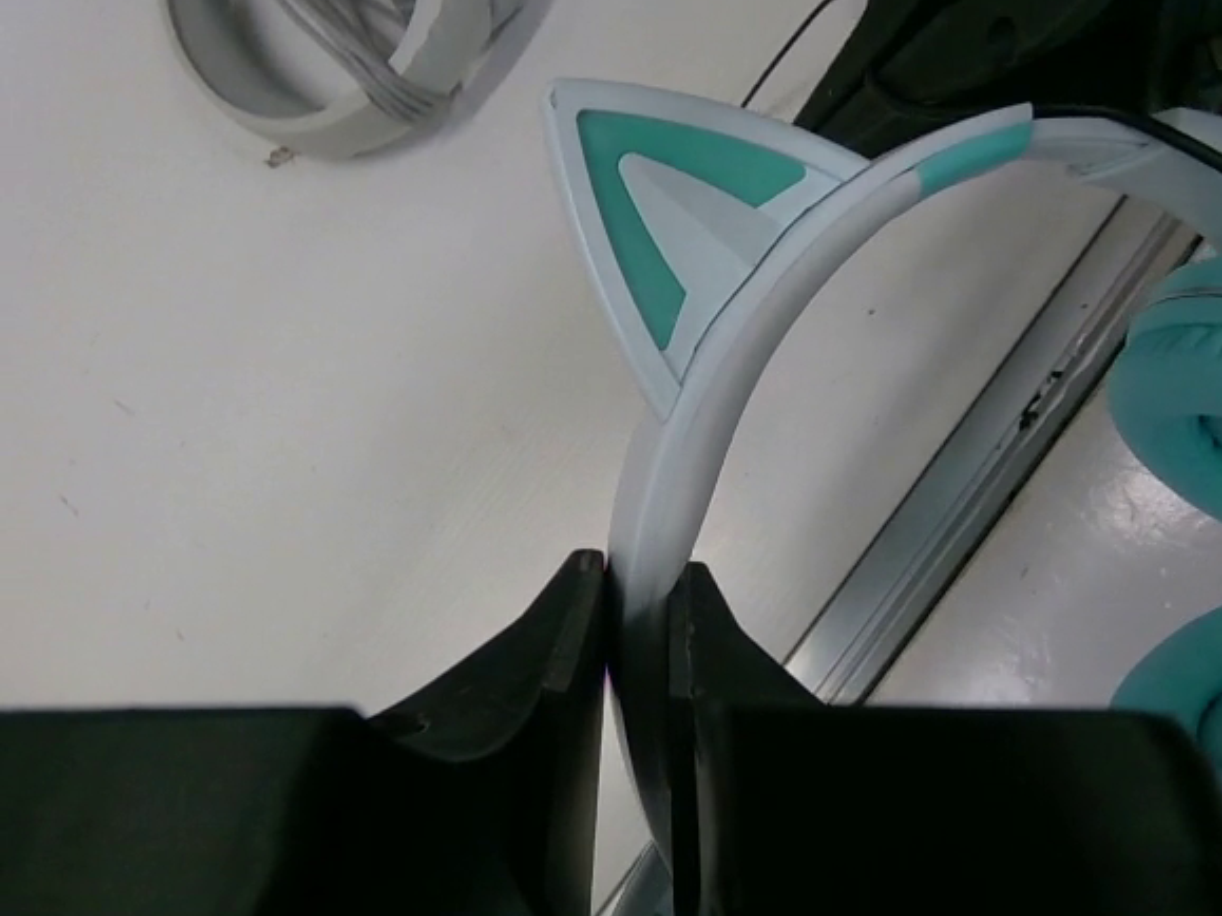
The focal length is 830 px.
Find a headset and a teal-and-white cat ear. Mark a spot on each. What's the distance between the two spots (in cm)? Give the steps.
Headset: at (714, 214), depth ≈ 11.9 cm
Teal-and-white cat ear: at (682, 186), depth ≈ 11.8 cm
Offset in the image plane ≈ 0.6 cm
Depth offset = 11.9 - 11.8 = 0.1 cm
Straight-line distance = √(offset in the image plane² + depth offset²) = √(0.6² + 0.1²) = 0.6 cm
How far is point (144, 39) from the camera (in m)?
0.480
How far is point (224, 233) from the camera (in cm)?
46.5
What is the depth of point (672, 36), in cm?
43.7
